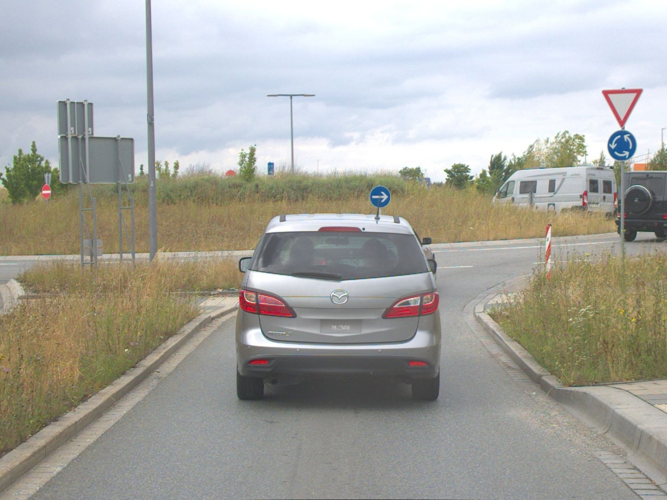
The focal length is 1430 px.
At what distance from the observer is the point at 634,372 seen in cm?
1259

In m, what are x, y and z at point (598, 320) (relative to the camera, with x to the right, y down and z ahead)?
(2.60, 0.69, 14.03)

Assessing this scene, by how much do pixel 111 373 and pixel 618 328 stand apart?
510 centimetres

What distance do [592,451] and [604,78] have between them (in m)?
18.0

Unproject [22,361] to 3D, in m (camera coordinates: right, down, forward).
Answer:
(-2.22, 0.79, 10.22)

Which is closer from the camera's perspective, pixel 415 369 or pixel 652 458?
pixel 652 458

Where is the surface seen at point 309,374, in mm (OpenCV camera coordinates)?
(-191, 984, 11337)

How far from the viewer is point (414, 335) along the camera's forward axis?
1147 centimetres

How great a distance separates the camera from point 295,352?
1139 cm

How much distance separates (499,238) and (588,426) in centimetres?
2824

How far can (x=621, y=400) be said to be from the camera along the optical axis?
1087 centimetres

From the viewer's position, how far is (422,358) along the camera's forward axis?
11.4m

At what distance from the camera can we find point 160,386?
523 inches

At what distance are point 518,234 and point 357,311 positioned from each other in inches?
1122

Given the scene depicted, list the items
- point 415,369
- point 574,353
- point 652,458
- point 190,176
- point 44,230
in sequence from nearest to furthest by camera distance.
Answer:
1. point 652,458
2. point 415,369
3. point 574,353
4. point 44,230
5. point 190,176

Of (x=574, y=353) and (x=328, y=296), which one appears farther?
(x=574, y=353)

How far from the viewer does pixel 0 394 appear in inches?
363

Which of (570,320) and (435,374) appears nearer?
(435,374)

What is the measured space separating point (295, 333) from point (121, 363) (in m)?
2.38

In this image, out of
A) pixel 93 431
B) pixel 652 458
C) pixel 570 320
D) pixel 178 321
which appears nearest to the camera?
pixel 652 458

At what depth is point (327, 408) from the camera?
38.4 feet

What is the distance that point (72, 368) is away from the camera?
12.0m

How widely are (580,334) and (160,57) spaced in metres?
13.6
